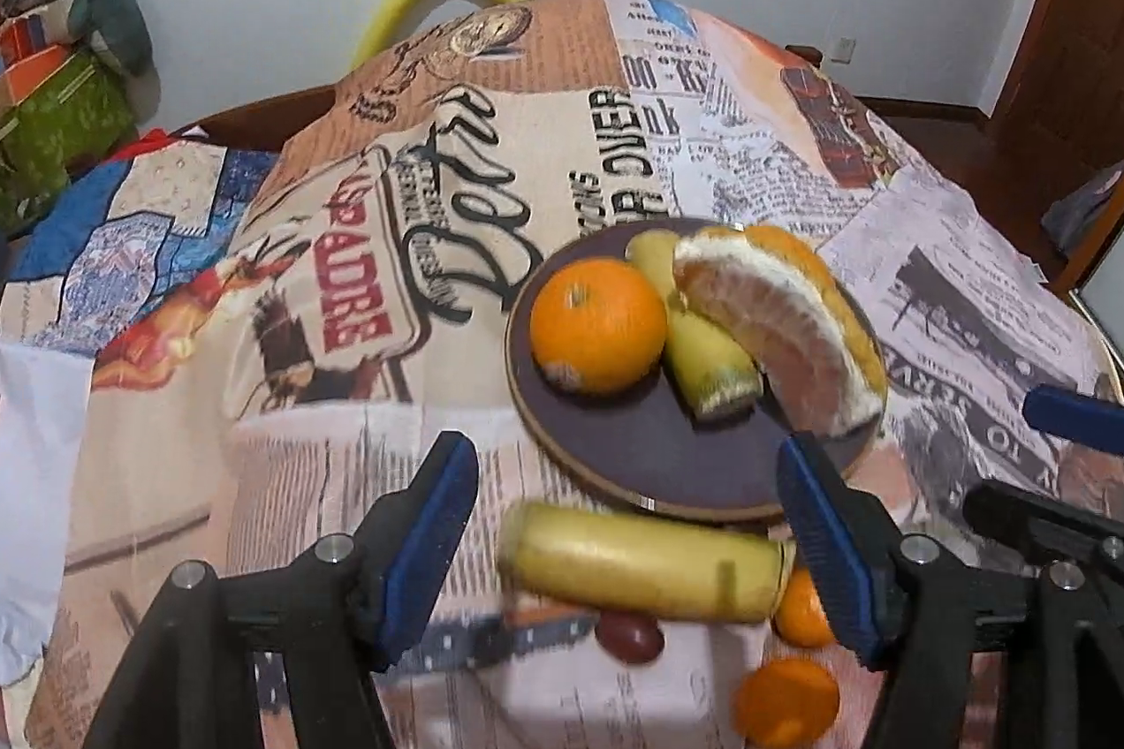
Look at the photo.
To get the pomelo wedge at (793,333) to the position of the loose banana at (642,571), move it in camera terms 0.07m to the left, 0.08m down and 0.05m back.
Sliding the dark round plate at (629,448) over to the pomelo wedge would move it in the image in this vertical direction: up.
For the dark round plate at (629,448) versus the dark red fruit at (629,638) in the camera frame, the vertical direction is up.
